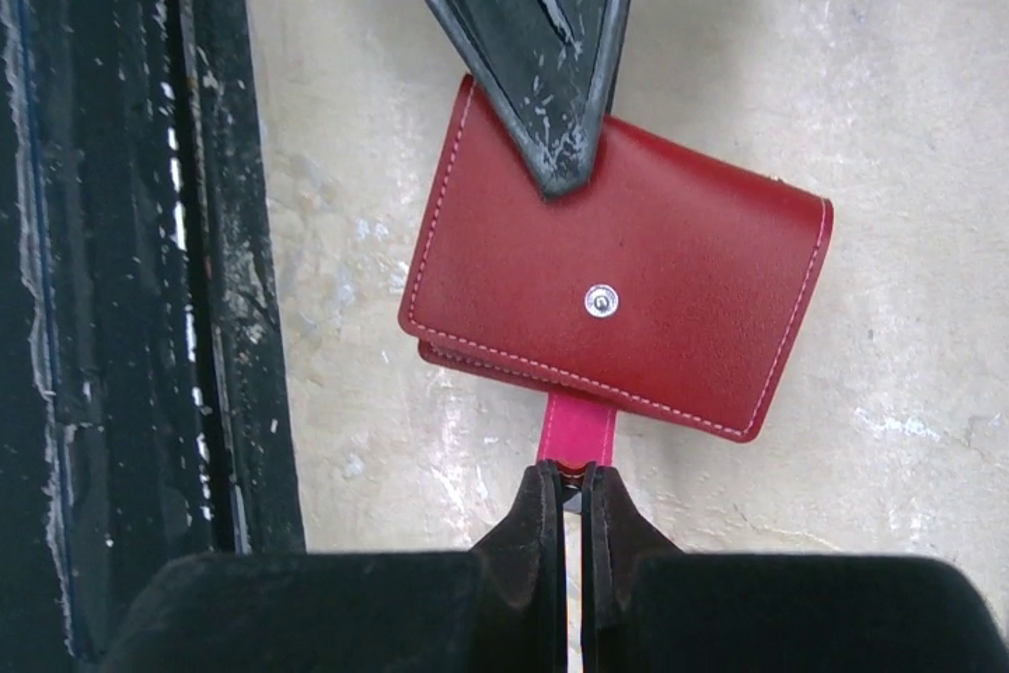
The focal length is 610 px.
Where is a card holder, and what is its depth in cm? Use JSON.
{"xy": [617, 295], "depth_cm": 16.0}
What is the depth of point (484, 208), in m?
0.158
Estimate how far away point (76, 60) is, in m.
0.250
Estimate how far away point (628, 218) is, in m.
0.157
